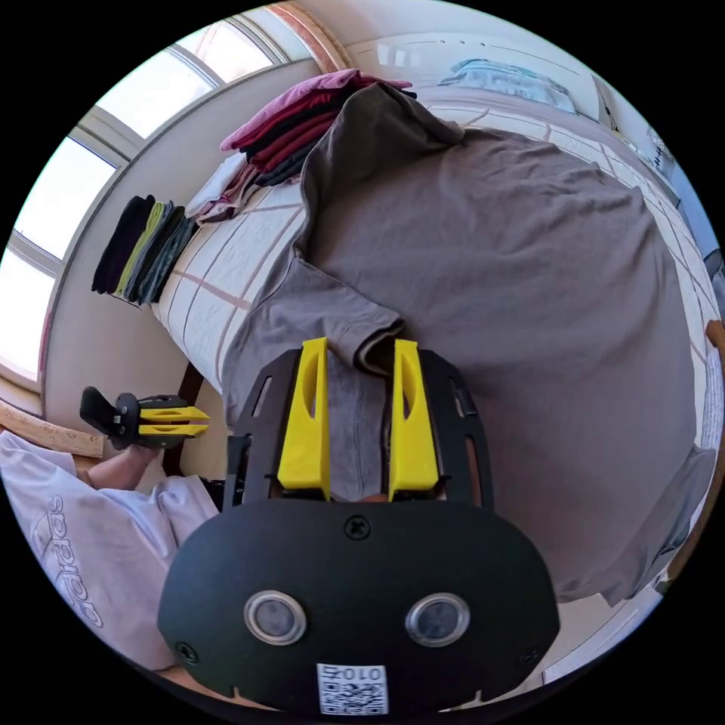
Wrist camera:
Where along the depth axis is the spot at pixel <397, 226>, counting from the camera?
20.8 centimetres from the camera.
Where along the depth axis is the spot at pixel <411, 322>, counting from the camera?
17.6 centimetres from the camera.
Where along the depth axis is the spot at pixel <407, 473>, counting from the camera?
6.1 centimetres from the camera.
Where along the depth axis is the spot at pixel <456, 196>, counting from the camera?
19.4 centimetres from the camera.
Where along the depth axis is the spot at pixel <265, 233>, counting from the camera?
31.8 centimetres from the camera.
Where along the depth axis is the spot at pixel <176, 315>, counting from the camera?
41.4 centimetres from the camera.
